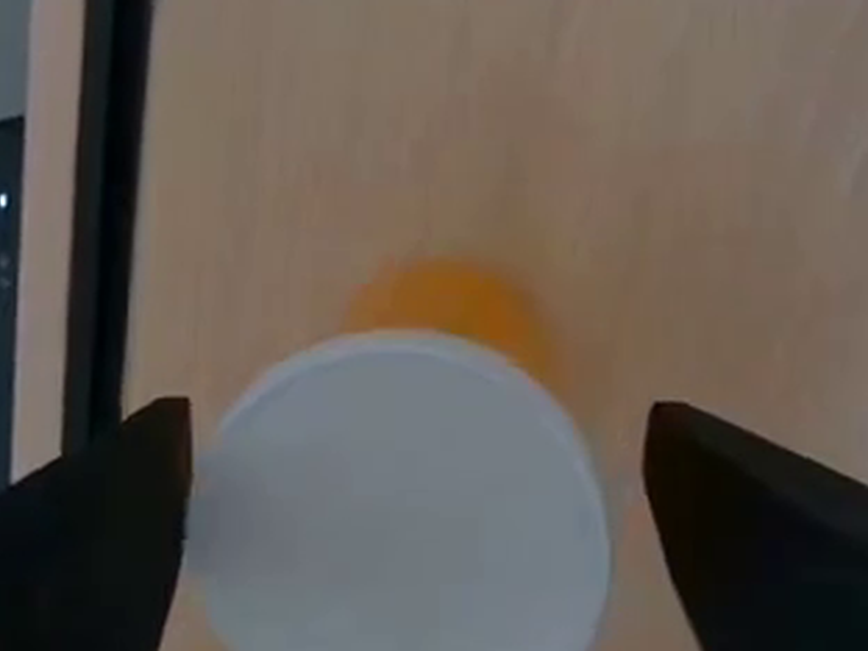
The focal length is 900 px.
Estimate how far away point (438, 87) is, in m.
0.144
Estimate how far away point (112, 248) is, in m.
0.162
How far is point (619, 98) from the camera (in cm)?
14.0
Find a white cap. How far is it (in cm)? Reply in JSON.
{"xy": [396, 549], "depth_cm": 9.0}
